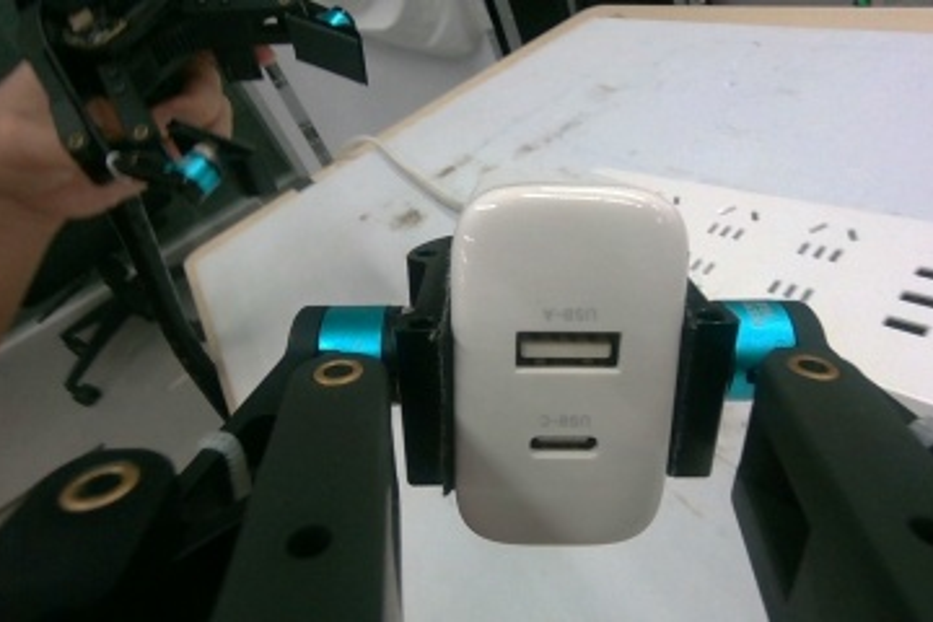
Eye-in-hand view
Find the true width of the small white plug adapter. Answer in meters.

0.034 m.

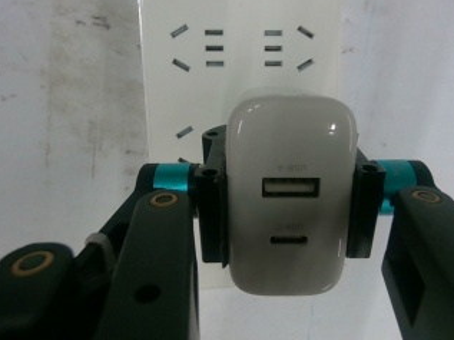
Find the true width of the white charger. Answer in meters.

0.034 m.

